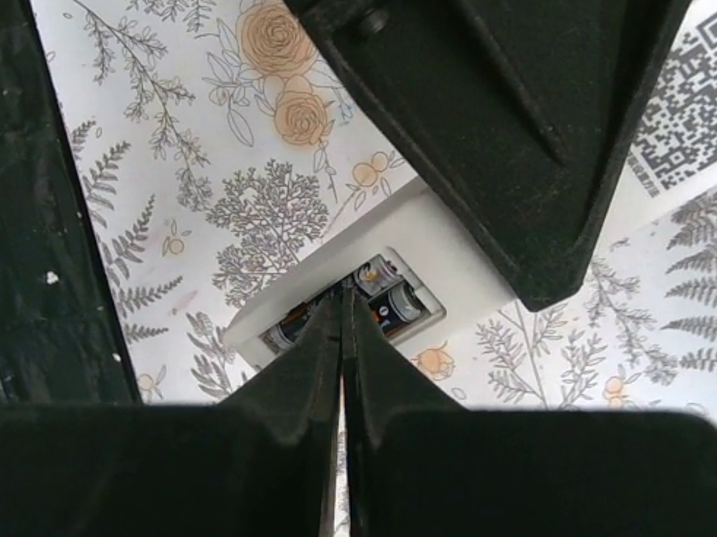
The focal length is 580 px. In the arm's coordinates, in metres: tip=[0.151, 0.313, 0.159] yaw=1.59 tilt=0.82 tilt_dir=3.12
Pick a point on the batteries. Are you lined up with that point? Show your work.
Batteries: at (381, 291)
Going straight down, the gripper lands at: (333, 256)
Offset right in the image ≈ 0.009 m
Offset up in the image ≈ 0.005 m, after correcting for the viewing angle (in raw pixels, the point is below the landing spot)
Image right, in the arm's axes = (cos(yaw), sin(yaw)) = (cos(1.59), sin(1.59)) = (-0.019, 1.000)
Image up, in the arm's axes = (-sin(yaw), cos(yaw)) = (-1.000, -0.019)
Move = offset right * image right + offset up * image up = 0.009 * (-0.019, 1.000) + 0.005 * (-1.000, -0.019) = (-0.005, 0.009) m
New position = tip + move = (0.151, 0.313) + (-0.005, 0.009) = (0.146, 0.322) m
Length of the move = sqrt((-0.005)^2 + 0.009^2) = 0.010 m
Lined up (within 0.02 m)? 0.010 < 0.02, so yes
